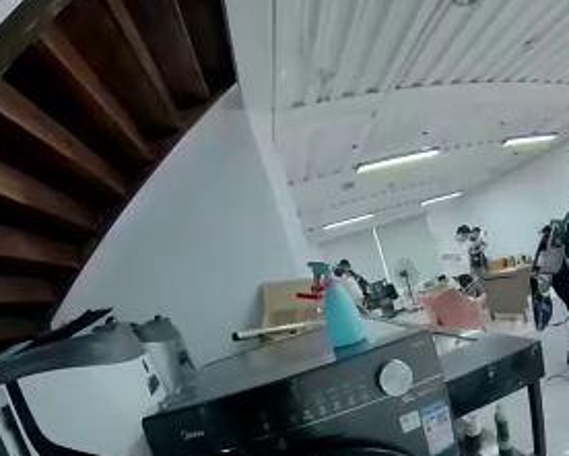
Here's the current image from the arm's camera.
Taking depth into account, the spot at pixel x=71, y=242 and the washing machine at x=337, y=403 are 2.0 m apart.
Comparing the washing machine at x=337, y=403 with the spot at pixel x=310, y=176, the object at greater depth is the spot at pixel x=310, y=176.
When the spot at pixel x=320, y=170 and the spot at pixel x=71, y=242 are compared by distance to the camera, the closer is the spot at pixel x=71, y=242.
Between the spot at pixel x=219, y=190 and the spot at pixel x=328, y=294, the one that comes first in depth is the spot at pixel x=328, y=294.
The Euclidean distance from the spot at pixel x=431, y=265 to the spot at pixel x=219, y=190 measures 4.9 m.
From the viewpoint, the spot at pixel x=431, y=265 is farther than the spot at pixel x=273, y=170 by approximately 3.2 m.
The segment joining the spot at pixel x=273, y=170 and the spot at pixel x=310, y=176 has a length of 2.3 m.
